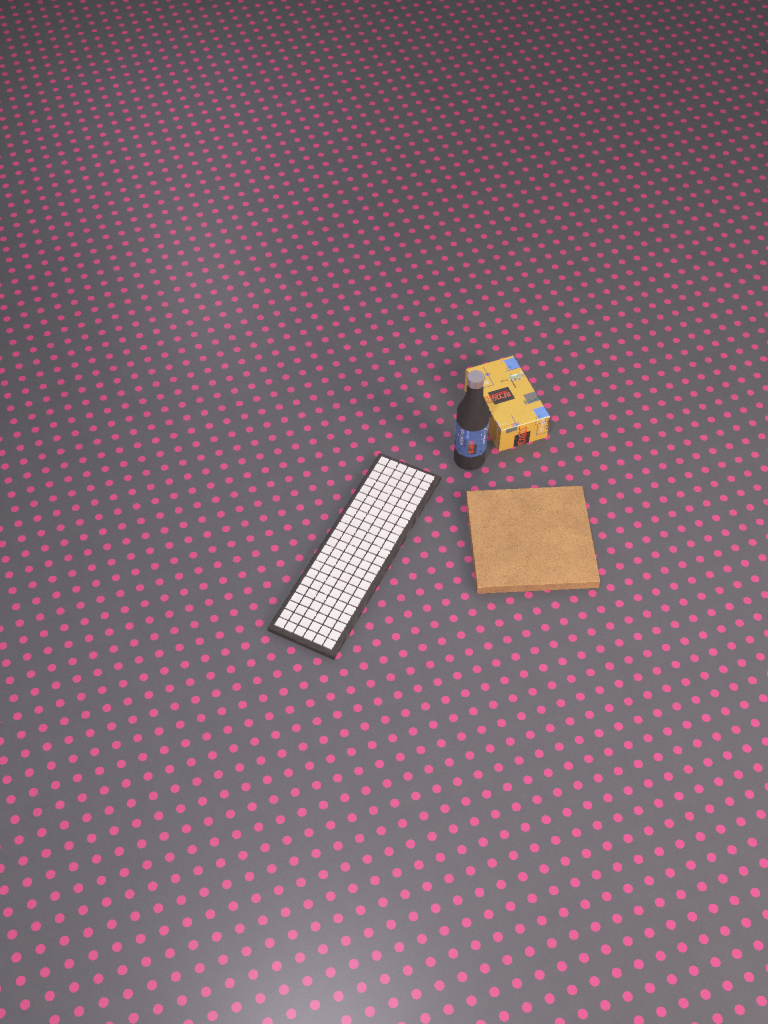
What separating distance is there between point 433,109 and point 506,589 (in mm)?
1393

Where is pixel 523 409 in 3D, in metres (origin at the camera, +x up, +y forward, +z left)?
(0.196, 2.399, -0.266)

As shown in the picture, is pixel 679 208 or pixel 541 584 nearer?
pixel 541 584

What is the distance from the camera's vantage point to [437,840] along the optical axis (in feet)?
6.43

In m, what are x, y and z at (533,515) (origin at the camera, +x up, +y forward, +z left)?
(-0.006, 2.301, -0.274)

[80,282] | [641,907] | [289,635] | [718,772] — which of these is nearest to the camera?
[641,907]

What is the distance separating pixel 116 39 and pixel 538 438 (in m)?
1.66

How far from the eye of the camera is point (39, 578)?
2250 mm

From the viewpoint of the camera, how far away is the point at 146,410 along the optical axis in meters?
2.48

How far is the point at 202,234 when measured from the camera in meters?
2.79

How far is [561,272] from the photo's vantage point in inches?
106.75

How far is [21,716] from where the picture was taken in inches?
82.20

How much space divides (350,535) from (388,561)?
0.09m

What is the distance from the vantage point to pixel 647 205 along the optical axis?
9.316 ft

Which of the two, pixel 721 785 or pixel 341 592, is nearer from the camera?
pixel 721 785

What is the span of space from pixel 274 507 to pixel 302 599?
22.0 cm

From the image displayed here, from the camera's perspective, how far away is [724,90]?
3091mm
